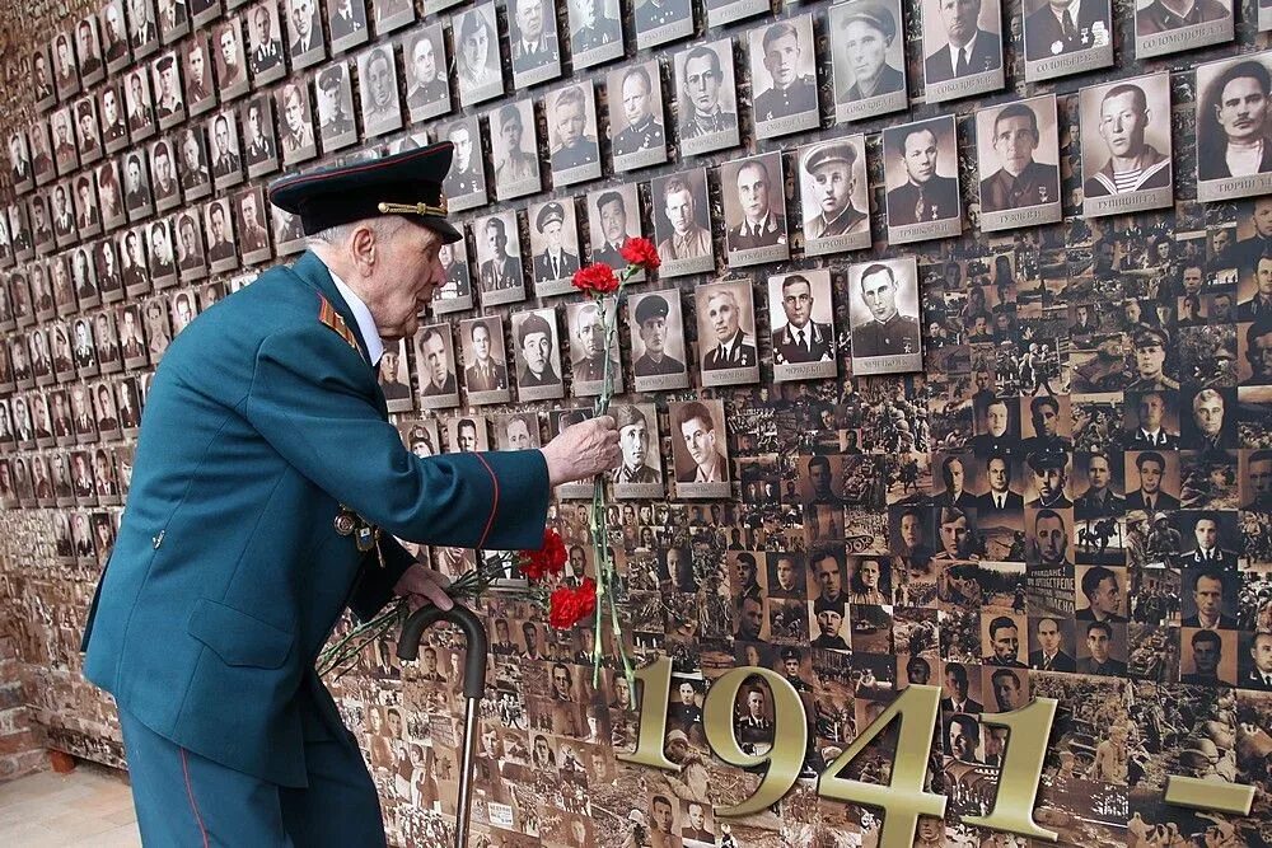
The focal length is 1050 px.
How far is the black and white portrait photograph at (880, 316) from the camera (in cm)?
207.8
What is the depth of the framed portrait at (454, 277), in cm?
294.7
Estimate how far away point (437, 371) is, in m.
3.064
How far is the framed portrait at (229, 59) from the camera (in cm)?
349.0
